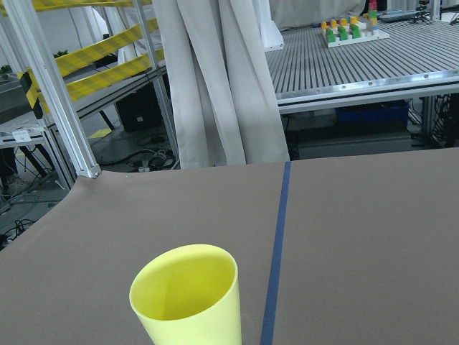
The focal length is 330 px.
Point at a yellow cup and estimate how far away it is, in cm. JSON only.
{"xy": [183, 295], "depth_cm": 27.1}
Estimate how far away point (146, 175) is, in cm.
63.4
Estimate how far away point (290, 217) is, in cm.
42.8
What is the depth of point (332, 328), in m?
0.276
